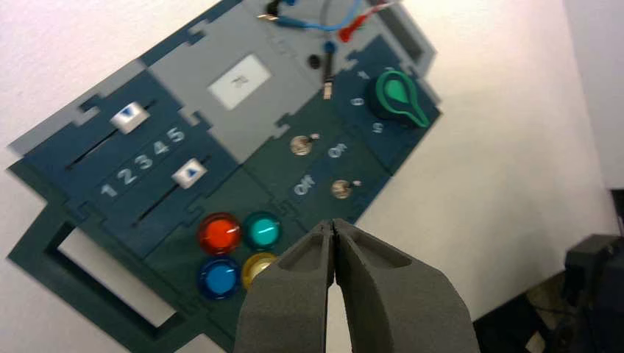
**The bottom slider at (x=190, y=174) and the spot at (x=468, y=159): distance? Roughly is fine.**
Around 406 mm, point to point.

